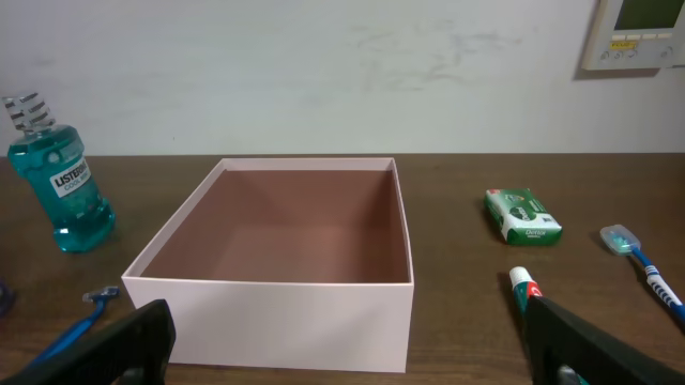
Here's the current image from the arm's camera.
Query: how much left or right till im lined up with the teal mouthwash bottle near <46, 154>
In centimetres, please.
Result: 30.4 centimetres left
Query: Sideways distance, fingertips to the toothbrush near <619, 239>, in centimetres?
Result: 30.0 centimetres right
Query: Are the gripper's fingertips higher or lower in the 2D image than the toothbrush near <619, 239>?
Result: lower
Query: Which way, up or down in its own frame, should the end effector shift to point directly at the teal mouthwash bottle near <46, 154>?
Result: down
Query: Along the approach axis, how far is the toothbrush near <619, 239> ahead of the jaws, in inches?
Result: 9.7 inches
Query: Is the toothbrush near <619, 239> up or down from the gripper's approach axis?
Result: down
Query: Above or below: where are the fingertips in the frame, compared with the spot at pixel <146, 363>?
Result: above
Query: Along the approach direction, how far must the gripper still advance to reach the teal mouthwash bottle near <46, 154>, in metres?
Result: 0.265 metres
